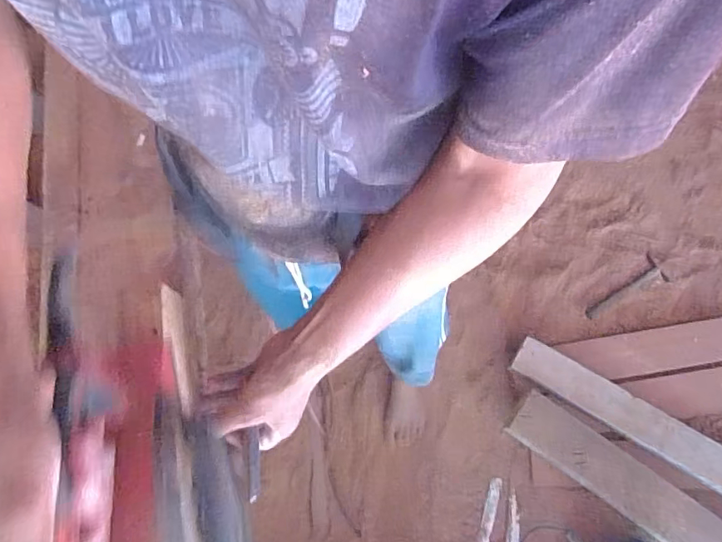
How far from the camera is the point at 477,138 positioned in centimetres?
29.8

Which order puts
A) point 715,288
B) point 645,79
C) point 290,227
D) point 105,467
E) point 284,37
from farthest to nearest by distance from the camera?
point 715,288, point 290,227, point 105,467, point 645,79, point 284,37

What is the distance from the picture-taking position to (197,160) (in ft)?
1.407

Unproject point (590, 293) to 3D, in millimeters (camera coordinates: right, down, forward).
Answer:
(584, 61, 1216)

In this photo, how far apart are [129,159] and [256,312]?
0.713 m

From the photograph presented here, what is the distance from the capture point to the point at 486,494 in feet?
3.549

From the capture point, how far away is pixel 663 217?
129.8 centimetres

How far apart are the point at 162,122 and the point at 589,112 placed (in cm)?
27.7

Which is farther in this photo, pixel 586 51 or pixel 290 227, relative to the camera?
pixel 290 227

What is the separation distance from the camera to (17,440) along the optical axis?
0.232m

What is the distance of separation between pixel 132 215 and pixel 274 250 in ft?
0.594

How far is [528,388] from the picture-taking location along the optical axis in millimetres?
1066

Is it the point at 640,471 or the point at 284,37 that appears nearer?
the point at 284,37

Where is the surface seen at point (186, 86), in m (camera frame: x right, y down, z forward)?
(-0.091, -0.096, 0.267)

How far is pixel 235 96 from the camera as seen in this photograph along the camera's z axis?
0.286 m

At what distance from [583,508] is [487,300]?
52.5cm

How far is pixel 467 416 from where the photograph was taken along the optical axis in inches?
45.96

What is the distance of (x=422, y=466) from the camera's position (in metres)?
1.142

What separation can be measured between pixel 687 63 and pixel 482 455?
1047 millimetres

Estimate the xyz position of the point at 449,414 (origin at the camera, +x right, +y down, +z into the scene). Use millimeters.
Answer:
(221, 357, 1177)

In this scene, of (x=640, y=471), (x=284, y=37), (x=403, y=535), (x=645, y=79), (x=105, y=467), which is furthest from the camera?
(x=403, y=535)

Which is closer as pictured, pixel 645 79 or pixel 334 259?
pixel 645 79

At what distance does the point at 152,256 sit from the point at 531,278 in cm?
97.5
